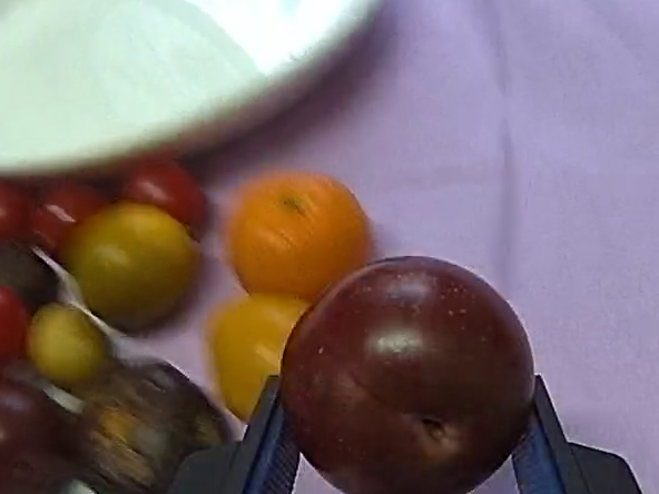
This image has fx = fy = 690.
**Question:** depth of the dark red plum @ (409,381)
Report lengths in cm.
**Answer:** 9.9 cm from the camera.

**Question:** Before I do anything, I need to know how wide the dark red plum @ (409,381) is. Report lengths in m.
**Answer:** It measures about 0.041 m.

